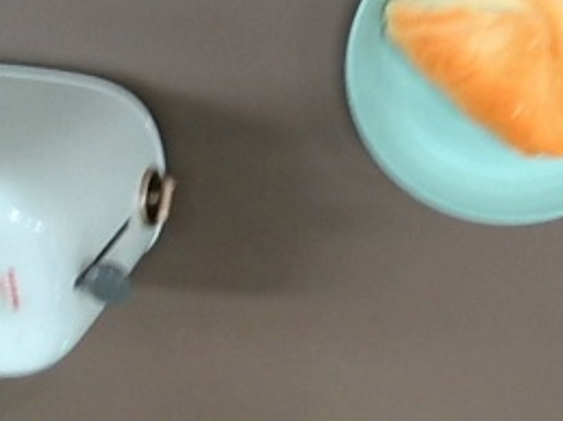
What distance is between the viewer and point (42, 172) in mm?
457

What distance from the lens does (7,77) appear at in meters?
0.55

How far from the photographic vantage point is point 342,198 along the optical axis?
573 mm

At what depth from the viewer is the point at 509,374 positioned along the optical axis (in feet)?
2.00

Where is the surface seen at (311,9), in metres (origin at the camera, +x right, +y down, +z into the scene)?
(0.019, -0.125, 0.515)

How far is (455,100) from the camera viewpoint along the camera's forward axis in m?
0.49

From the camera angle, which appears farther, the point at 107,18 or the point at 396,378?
the point at 396,378

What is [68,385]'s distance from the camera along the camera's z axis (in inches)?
27.49

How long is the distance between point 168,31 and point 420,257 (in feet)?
0.75

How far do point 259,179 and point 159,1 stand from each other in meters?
0.14

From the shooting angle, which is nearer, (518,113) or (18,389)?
(518,113)

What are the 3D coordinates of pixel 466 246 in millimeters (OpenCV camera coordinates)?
(128, 25, 570)

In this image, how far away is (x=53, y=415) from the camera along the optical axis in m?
0.72

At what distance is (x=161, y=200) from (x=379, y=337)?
0.19 meters

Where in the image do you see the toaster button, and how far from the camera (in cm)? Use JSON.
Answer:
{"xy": [109, 281], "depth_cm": 45.6}

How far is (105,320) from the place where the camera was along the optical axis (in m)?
0.66

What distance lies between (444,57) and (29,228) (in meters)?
0.24

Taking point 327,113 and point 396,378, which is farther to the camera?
point 396,378
